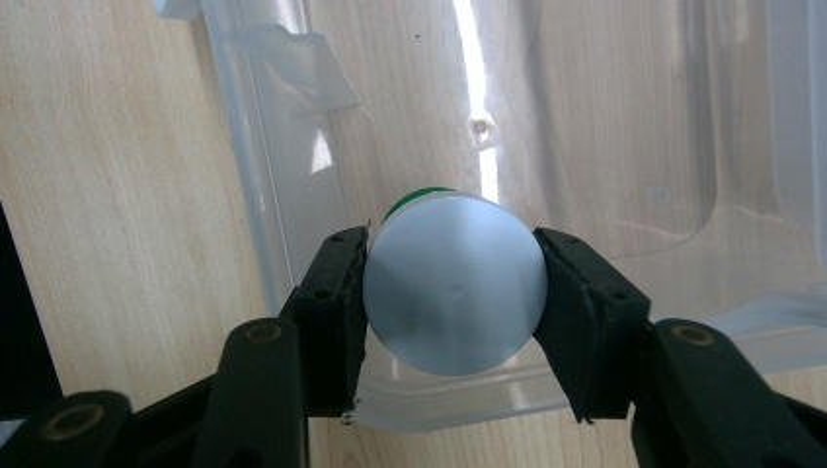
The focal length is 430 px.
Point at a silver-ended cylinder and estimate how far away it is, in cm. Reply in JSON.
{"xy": [453, 283], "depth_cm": 8.7}
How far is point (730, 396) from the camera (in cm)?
5.5
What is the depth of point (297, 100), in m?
0.19
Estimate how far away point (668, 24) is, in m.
0.19
